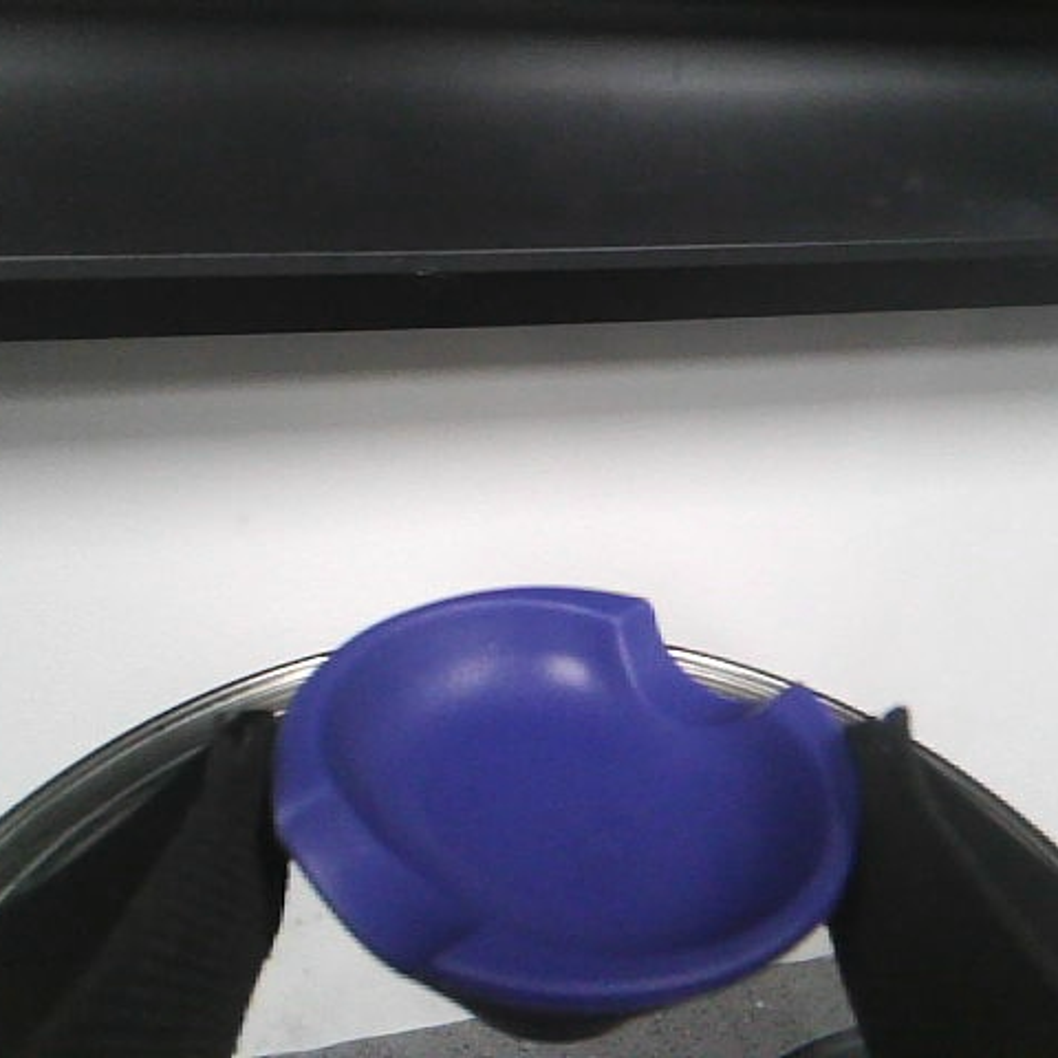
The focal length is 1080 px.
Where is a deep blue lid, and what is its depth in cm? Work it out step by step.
Pixel: (554, 827)
Edges: (276, 801), (854, 801)
Span in pixels = 854 - 276 = 578 px
Physical span ≈ 5.5 cm
Distance from the camera = focal length × physical span / span in pixels = 1080 × 5.5 / 578 = 10.3 cm
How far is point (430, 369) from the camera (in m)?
0.380
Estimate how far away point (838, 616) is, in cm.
44.6
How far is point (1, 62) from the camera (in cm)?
29.1
